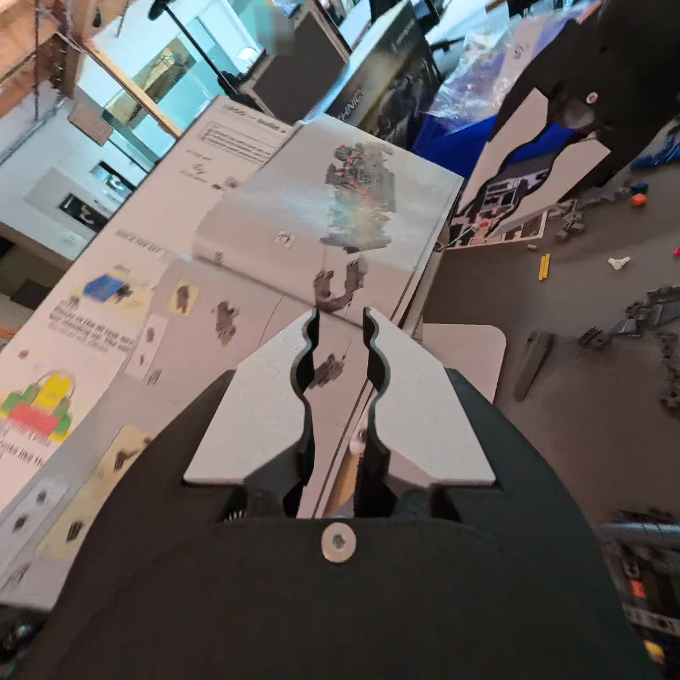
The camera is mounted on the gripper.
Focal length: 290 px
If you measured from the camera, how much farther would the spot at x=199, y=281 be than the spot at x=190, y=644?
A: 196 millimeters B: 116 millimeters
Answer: A
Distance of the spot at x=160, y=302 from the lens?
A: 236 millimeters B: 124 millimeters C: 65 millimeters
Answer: A
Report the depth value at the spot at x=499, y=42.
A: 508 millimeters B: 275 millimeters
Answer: A
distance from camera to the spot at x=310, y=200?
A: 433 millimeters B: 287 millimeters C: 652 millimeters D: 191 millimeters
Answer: B
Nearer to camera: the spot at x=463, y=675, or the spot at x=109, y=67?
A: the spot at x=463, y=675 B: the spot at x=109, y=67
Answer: A
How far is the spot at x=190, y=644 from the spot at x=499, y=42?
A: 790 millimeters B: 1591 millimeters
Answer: A
